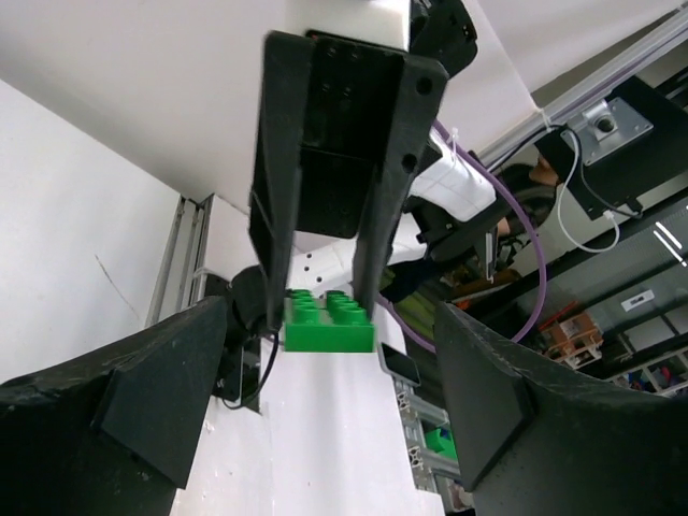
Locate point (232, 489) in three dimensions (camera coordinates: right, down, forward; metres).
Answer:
(-0.134, 0.273, 0.503)

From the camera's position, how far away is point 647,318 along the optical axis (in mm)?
4125

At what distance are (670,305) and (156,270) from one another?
483.1cm

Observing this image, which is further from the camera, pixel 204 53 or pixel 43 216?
pixel 204 53

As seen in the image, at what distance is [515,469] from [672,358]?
505.9 centimetres

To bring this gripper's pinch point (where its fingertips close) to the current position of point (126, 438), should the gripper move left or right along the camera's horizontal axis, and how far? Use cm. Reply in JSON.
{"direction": "left", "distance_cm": 3.7}

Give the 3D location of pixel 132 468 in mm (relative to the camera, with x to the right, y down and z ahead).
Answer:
(-43, 42, 86)

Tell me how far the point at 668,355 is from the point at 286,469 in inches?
182.81

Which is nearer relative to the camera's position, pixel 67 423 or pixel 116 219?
pixel 67 423

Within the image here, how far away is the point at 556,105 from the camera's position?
2.358ft

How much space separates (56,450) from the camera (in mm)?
63

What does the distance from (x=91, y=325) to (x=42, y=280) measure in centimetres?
7.2

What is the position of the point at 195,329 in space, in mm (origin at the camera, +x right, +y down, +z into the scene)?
(-42, 19, 120)

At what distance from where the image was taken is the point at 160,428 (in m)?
0.10

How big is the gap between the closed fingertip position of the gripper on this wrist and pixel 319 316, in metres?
0.006

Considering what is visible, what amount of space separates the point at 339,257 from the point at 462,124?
0.38m

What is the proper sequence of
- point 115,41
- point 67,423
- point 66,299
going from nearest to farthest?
point 67,423, point 66,299, point 115,41

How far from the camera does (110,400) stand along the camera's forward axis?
0.08m

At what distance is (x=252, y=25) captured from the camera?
59.8 centimetres

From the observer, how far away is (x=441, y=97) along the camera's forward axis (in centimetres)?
18.2

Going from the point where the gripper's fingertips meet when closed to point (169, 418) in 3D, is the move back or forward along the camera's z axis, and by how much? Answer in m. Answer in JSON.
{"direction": "back", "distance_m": 0.046}

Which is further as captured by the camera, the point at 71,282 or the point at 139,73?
the point at 139,73

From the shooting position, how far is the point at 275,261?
0.17 m

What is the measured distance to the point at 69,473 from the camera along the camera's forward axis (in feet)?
0.22

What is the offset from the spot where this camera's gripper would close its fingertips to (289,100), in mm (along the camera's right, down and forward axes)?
(-17, -85, 28)

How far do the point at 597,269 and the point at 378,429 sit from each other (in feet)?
13.07

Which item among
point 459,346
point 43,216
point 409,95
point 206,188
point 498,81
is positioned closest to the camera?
point 459,346
